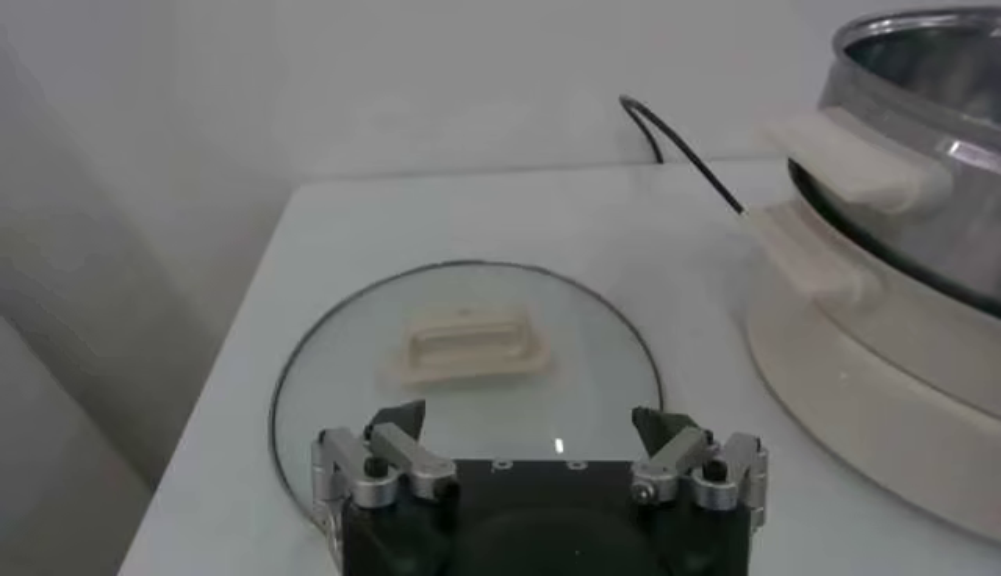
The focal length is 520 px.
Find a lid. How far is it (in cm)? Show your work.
Position in the image: (488, 338)
Opposite edges: (273, 400), (645, 345)
Size in pixels = sqrt((645 - 273)^2 + (400 - 345)^2) = 376 px
True size ≈ 27.2 cm
Depth = focal length * true size / size in pixels = 520 * 27.2 / 376 = 37.6 cm
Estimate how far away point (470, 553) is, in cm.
11.6
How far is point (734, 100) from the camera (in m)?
0.61
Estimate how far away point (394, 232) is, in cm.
52.3
